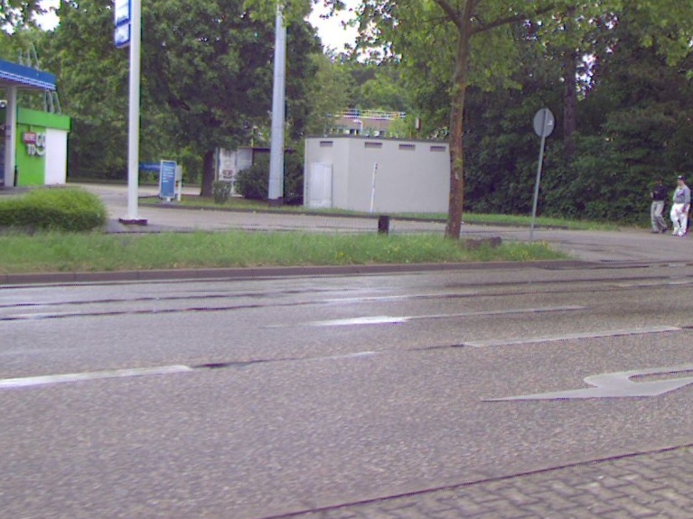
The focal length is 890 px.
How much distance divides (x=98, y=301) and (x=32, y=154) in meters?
34.1

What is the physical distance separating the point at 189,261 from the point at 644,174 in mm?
22080

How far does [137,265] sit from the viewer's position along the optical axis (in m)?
14.2

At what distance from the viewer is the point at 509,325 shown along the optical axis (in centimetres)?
998

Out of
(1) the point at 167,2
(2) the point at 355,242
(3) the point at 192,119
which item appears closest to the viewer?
(2) the point at 355,242

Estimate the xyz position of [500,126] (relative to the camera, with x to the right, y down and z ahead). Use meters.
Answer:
(6.39, -5.36, 37.25)

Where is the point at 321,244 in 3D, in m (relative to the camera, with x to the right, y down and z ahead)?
(-0.49, -0.30, 16.96)

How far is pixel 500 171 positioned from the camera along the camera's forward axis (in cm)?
3753

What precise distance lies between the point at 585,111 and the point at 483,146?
5126 millimetres

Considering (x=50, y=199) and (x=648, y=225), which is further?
(x=648, y=225)

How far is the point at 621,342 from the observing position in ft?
29.5

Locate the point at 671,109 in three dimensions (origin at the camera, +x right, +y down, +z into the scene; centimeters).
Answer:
(1082, -483, 2993)

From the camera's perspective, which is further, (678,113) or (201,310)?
(678,113)

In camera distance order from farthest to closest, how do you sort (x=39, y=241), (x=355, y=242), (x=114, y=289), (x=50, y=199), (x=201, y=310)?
1. (x=50, y=199)
2. (x=355, y=242)
3. (x=39, y=241)
4. (x=114, y=289)
5. (x=201, y=310)

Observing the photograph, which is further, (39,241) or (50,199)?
(50,199)

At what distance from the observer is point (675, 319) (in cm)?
1070

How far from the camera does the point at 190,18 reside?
106 feet

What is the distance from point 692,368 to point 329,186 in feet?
80.6

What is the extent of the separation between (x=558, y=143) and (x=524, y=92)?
94.3 inches

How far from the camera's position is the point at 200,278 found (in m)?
14.5

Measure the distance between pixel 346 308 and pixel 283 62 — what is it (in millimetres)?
23533

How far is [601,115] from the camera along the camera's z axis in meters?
32.3

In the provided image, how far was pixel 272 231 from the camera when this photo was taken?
18.1 metres
